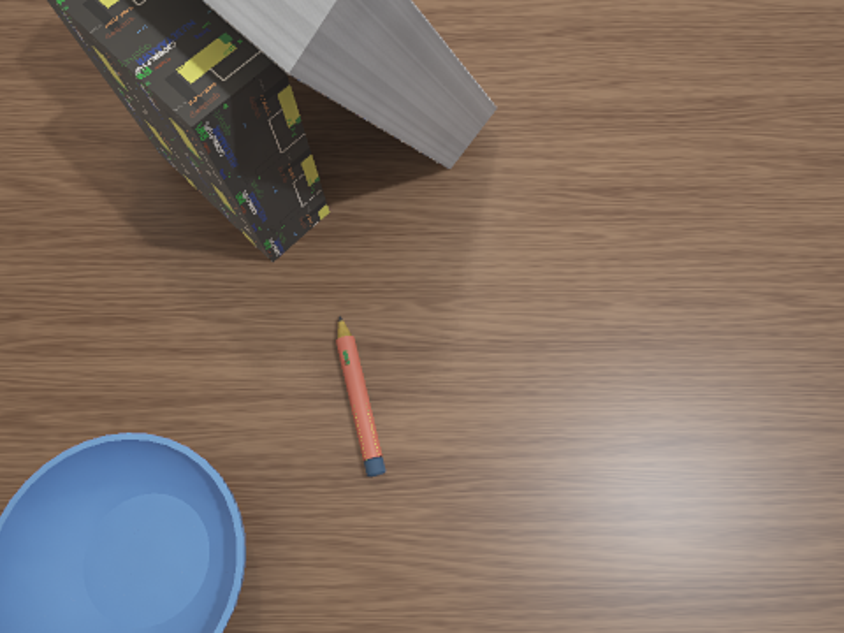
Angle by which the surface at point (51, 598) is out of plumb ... 45 degrees
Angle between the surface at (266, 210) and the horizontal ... 90 degrees
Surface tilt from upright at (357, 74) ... 0 degrees
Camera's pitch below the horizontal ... 72 degrees
